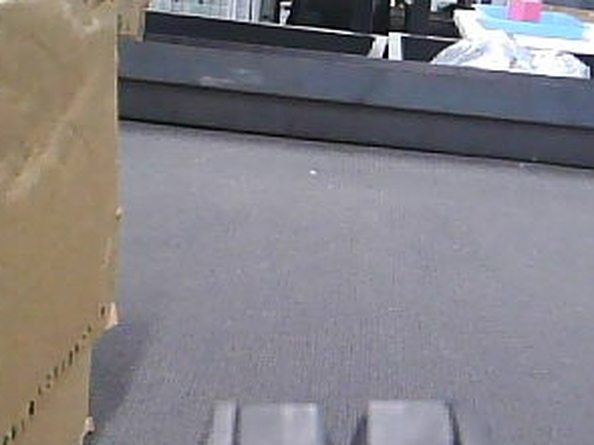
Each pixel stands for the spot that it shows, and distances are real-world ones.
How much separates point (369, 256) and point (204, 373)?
0.21m

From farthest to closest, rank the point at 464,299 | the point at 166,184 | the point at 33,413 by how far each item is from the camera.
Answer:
1. the point at 166,184
2. the point at 464,299
3. the point at 33,413

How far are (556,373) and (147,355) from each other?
0.22 m

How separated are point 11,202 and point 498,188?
0.63m

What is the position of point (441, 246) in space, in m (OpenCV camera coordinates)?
(0.106, 0.018, 0.722)

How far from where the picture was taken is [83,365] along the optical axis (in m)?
0.45

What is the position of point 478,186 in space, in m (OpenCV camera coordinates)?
(0.160, -0.032, 0.875)

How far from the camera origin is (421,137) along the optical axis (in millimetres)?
1041

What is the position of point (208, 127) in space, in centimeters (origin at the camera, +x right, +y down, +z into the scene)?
(-9.1, -9.8, 102.8)

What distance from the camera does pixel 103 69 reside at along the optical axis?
0.39 meters

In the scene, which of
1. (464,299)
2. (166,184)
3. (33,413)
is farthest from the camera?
(166,184)

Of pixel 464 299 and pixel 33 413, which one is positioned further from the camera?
pixel 464 299

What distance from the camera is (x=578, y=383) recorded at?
533 mm

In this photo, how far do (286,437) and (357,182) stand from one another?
0.76 metres

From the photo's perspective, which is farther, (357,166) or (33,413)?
(357,166)

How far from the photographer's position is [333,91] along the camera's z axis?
39.48 inches

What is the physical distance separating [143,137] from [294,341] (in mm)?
467

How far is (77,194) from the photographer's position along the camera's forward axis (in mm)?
369

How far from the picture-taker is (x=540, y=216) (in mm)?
804

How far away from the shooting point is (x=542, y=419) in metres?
0.49

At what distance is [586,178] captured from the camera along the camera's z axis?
91.5 cm

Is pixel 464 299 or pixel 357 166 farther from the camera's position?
pixel 357 166

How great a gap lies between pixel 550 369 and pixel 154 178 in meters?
0.41
